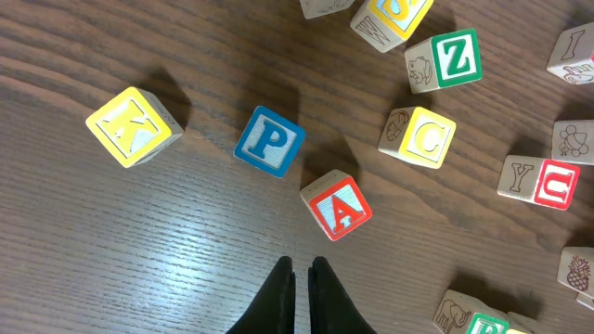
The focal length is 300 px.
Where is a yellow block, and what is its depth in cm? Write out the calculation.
Position in the image: (432, 129)
Opposite edges: (418, 163), (437, 114)
Apparent size = sqrt((437 - 418)^2 + (163 - 114)^2) = 53 px
True size: about 3.1 cm
Depth = focal length * true size / apparent size = 300 * 3.1 / 53 = 17.5 cm
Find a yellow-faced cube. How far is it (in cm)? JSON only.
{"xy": [133, 125], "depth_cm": 14.9}
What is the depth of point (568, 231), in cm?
24.0
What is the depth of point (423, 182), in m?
0.213
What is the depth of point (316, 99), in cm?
19.3
